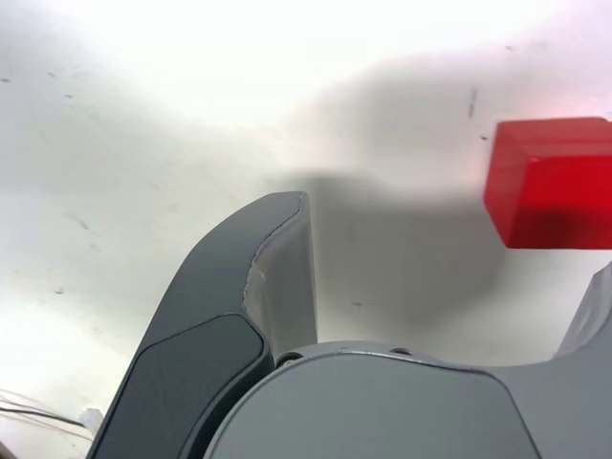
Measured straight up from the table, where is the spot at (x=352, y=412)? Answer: 0.141 m
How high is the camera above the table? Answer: 0.171 m
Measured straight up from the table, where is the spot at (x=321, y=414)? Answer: 0.141 m
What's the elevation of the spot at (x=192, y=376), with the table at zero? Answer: 0.135 m
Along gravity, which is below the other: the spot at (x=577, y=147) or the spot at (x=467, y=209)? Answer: the spot at (x=467, y=209)
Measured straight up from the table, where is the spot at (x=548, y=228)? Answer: 0.041 m
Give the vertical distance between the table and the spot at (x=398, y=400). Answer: 0.138 m
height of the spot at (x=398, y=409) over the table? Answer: 0.140 m
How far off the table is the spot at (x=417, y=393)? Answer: 0.137 m
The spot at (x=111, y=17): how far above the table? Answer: 0.000 m
